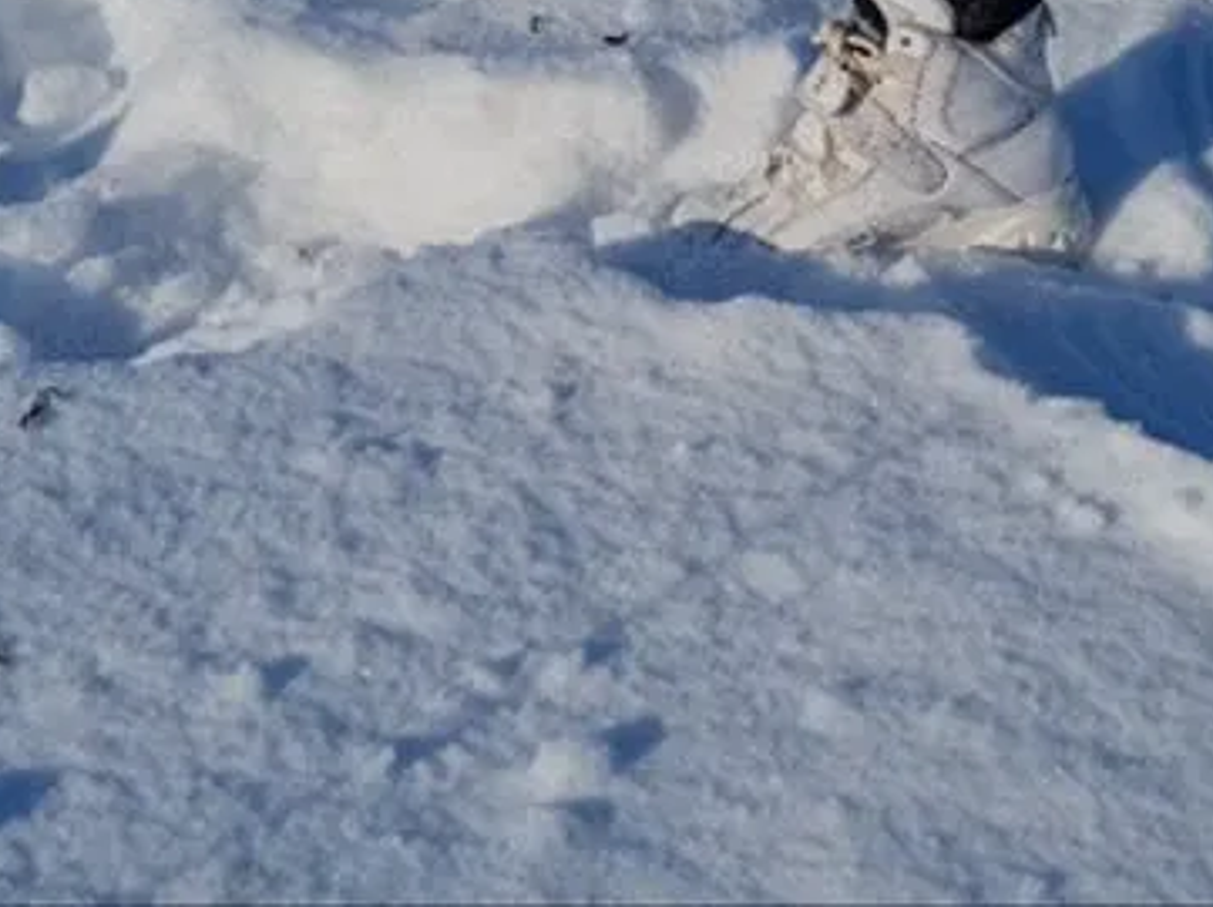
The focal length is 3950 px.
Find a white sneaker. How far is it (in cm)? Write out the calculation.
Pixel: (915, 136)
Edges: (680, 216), (1056, 112)
Span in the image = sqrt((1056 - 680)^2 + (216 - 112)^2) = 390 px
Real span: about 24.8 cm
Distance from the camera = focal length * real span / span in the image = 3950 * 24.8 / 390 = 251.2 cm
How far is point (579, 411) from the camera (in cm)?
228.6
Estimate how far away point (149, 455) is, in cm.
227.4
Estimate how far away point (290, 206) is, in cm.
265.2
